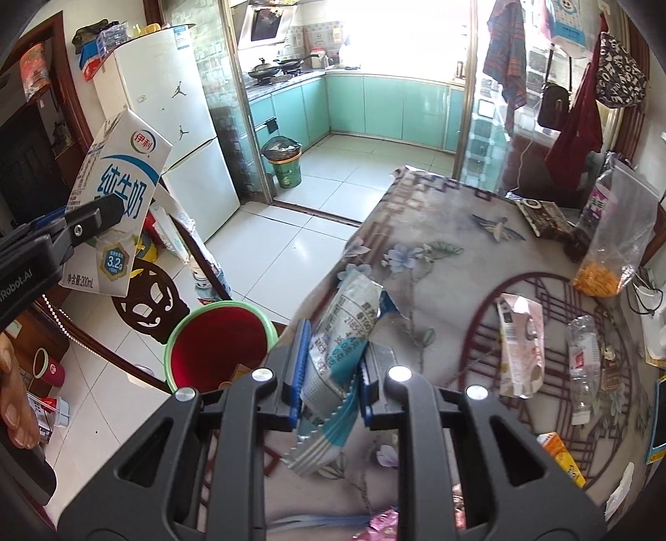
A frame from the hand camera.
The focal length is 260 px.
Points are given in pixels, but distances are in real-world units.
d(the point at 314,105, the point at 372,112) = 0.6 m
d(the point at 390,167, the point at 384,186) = 0.3 m
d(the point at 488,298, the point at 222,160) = 1.7 m
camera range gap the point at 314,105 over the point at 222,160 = 0.7 m
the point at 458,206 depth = 0.5 m
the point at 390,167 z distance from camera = 2.1 m
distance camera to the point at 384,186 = 1.9 m
